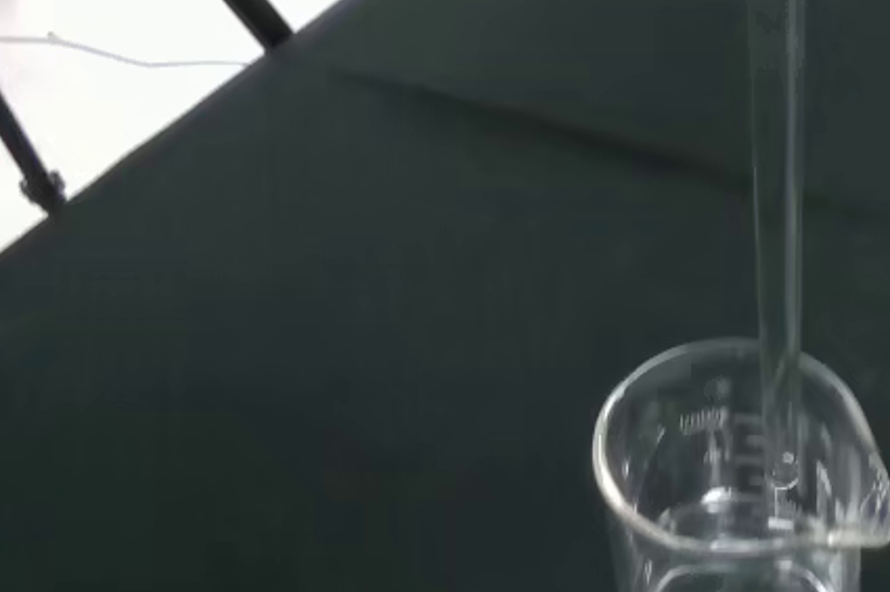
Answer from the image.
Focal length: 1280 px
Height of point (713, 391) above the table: 0.081 m
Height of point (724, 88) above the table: 0.000 m
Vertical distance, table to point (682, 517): 0.041 m
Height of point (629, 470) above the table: 0.079 m
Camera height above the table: 0.344 m
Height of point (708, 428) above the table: 0.068 m
